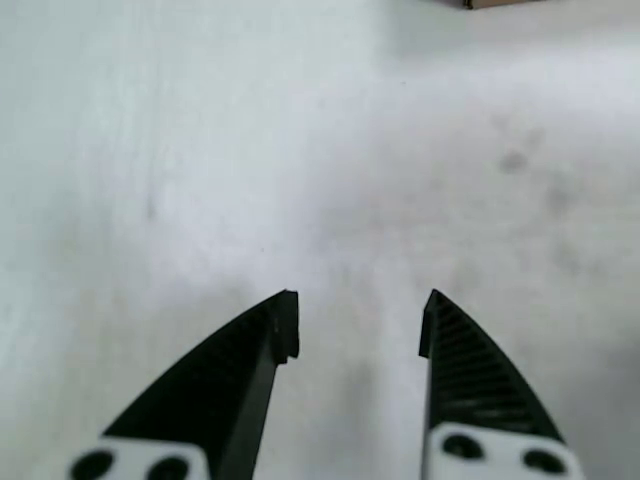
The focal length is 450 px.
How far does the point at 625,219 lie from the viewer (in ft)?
0.492

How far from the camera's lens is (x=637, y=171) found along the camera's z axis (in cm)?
15.4

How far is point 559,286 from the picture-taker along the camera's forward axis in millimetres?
146

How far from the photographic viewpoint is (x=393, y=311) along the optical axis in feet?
0.497

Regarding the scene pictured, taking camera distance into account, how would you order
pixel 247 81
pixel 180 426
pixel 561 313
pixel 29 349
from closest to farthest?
pixel 180 426 → pixel 561 313 → pixel 29 349 → pixel 247 81

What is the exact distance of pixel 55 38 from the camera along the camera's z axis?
21.6 cm

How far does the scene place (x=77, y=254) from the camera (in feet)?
0.579

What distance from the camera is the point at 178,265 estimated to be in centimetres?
16.9

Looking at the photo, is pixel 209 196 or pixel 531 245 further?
pixel 209 196

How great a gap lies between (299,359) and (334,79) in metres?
0.111

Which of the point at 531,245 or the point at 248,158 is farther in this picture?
the point at 248,158

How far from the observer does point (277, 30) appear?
19.7 cm

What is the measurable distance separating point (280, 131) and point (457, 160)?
0.228 ft

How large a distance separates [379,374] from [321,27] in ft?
0.473

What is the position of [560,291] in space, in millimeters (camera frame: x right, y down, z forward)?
(77, 16, 146)

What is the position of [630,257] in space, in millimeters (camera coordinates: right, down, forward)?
(100, 5, 146)

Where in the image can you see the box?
(500, 3)

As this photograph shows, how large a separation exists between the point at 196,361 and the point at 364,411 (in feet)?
0.213
